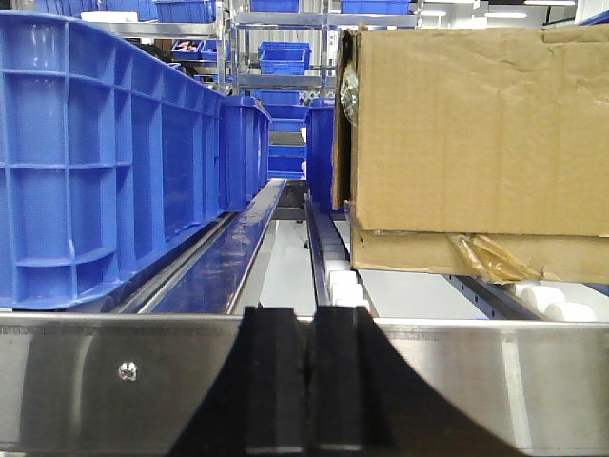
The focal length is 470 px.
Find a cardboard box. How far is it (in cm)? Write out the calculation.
Pixel: (476, 143)
Edge pixels: (477, 29), (477, 275)
Size in pixels = 275 - 29 = 246 px
Real size ~ 19.0 cm
Distance from the camera = focal length * real size / size in pixels = 470 * 19.0 / 246 = 36.3 cm
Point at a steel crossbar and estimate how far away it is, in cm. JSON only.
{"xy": [115, 382], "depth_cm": 22.9}
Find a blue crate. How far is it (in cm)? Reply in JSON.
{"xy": [96, 162], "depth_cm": 29.0}
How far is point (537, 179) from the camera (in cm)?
36.5
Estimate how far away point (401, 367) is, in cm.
8.7
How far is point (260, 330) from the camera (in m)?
0.101
